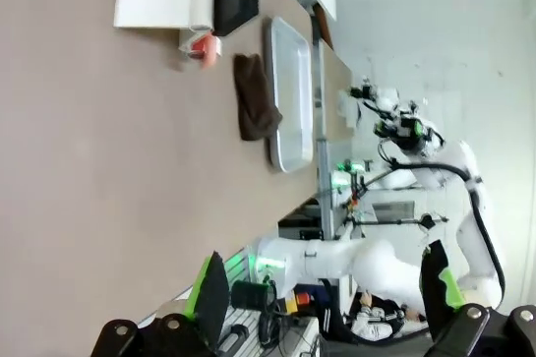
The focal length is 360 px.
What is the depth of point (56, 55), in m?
0.270
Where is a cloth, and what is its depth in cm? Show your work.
Pixel: (259, 116)
Edge pixels: (253, 55), (262, 138)
Size in the image = √((262 − 253)² + (138 − 55)²) = 83 px
True size ≈ 15.5 cm
Distance from the camera = focal length × true size / size in the image = 360 × 15.5 / 83 = 67.2 cm
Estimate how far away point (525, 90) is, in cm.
335.6
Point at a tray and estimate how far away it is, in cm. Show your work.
Pixel: (289, 73)
Edge pixels: (286, 22), (293, 170)
Size in the image = √((293 − 286)² + (170 − 22)²) = 148 px
True size ≈ 36.4 cm
Distance from the camera = focal length × true size / size in the image = 360 × 36.4 / 148 = 88.5 cm
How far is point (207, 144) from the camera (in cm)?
52.9
